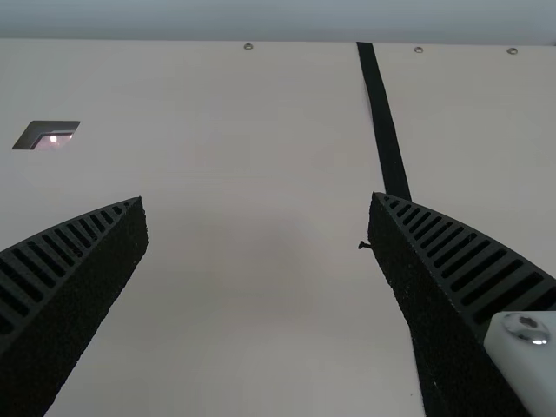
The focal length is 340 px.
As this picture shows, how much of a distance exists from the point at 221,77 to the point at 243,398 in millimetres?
394

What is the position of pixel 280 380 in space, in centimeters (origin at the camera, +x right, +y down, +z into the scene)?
(0.1, 12.4, 24.3)

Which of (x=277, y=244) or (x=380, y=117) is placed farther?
(x=380, y=117)

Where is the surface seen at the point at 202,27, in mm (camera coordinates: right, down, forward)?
(-124, -295, 553)

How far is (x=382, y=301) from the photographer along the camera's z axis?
0.278 m

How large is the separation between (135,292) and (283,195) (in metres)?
0.161

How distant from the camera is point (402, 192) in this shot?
0.346 m

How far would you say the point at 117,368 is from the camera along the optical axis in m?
0.247

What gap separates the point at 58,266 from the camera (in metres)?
0.082

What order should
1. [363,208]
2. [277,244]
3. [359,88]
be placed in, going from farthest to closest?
[359,88], [363,208], [277,244]

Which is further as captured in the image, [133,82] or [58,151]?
[133,82]

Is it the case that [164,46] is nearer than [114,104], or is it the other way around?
[114,104]

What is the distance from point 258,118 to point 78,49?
0.325m

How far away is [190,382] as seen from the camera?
242mm

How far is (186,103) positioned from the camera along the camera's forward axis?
436 mm

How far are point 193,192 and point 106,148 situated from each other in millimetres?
128

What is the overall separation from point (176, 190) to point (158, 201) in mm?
21

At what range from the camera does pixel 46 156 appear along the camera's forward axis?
0.378 metres

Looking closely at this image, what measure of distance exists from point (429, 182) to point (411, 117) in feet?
0.342

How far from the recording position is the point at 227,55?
503 millimetres

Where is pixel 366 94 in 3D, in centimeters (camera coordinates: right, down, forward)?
(11.4, -14.9, 44.5)

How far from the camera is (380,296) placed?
280 mm

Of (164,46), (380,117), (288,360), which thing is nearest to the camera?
(288,360)
